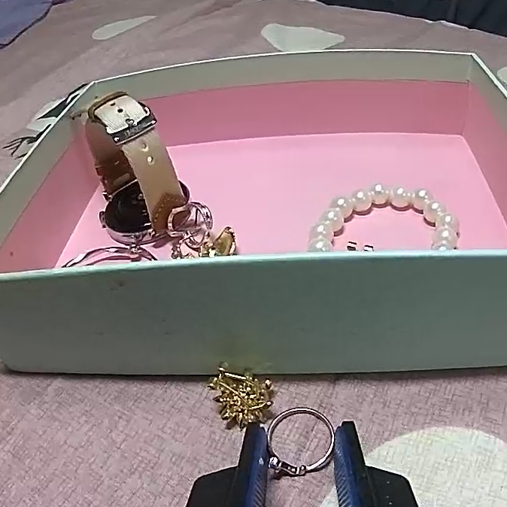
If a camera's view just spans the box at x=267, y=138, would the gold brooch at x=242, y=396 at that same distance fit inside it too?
yes
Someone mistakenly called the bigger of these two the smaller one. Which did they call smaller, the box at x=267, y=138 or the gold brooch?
the box
